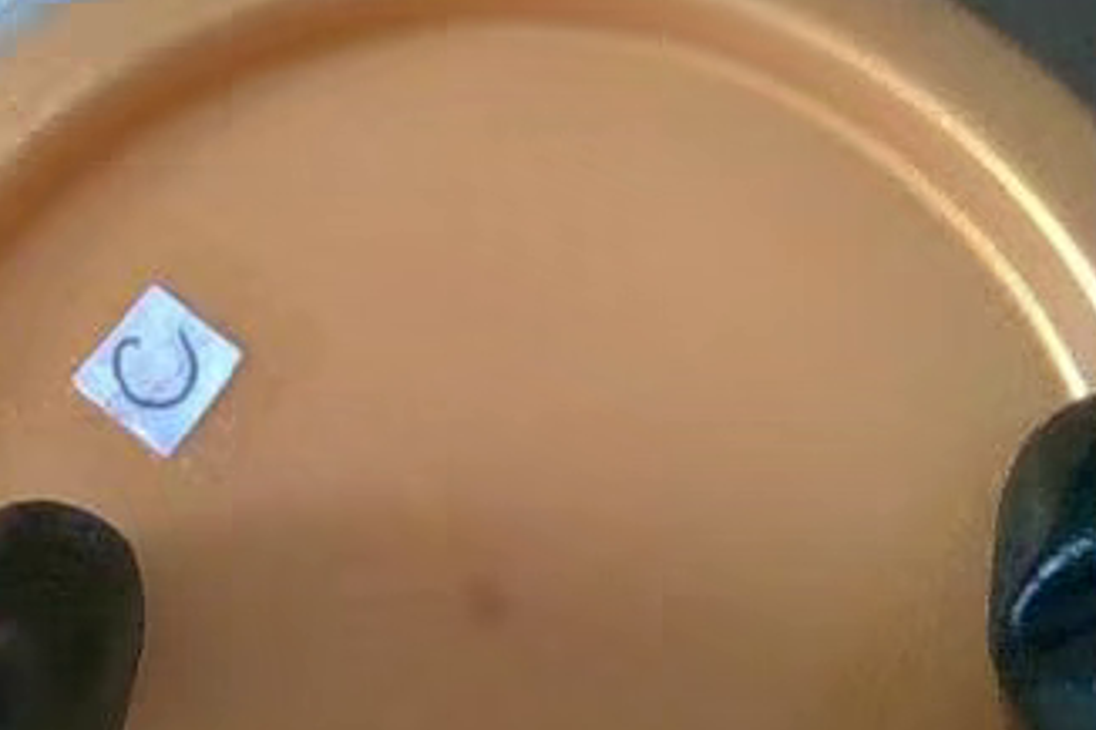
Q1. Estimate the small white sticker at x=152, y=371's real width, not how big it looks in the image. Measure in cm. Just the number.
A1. 1.1

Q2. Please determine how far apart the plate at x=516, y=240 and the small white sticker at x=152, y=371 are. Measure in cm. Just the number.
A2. 3.2

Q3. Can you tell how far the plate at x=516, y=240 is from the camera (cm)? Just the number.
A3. 11.4

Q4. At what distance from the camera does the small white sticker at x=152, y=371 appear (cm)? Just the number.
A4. 11.2

